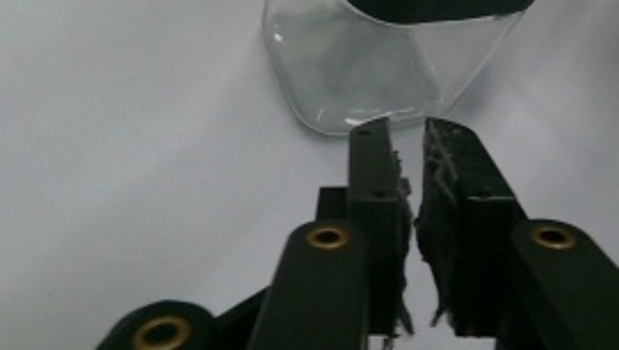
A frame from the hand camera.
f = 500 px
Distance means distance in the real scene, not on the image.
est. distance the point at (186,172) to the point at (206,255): 30 mm.
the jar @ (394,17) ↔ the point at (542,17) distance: 174 mm.
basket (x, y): Not in this picture.
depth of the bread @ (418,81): Not in the image.
